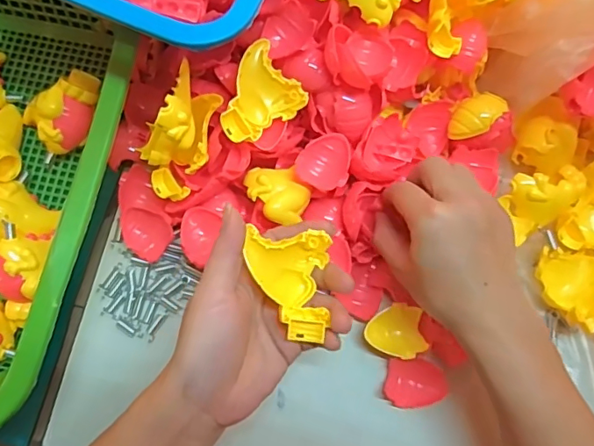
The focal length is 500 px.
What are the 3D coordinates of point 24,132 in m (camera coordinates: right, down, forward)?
(-0.232, -0.077, 0.412)

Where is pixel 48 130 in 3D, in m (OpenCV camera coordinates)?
(-0.194, -0.072, 0.379)

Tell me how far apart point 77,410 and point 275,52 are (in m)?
0.307

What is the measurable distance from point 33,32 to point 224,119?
230 mm

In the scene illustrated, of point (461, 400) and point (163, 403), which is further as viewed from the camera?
point (461, 400)

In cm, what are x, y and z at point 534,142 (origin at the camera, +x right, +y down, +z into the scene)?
(18.1, -6.2, 38.8)

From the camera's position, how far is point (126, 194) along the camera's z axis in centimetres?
39.5

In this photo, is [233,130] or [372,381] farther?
[372,381]

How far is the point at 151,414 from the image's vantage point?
28.8 centimetres

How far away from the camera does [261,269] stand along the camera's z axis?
1.025ft

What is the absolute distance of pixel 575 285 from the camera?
40.6 cm

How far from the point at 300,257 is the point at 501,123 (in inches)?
7.41

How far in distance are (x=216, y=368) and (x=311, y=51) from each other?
0.757 feet

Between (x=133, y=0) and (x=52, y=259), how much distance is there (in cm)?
16.9

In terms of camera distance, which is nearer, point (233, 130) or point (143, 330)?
point (233, 130)

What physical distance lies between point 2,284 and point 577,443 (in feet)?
1.273

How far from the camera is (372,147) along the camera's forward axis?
387mm

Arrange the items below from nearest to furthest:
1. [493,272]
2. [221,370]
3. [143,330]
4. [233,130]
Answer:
[221,370] → [493,272] → [233,130] → [143,330]

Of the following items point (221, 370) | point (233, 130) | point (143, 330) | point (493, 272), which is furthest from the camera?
point (143, 330)

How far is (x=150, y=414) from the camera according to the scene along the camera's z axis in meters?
0.288

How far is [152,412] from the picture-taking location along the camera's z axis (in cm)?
28.8

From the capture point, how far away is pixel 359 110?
377 mm

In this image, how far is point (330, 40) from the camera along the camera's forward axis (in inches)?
13.61
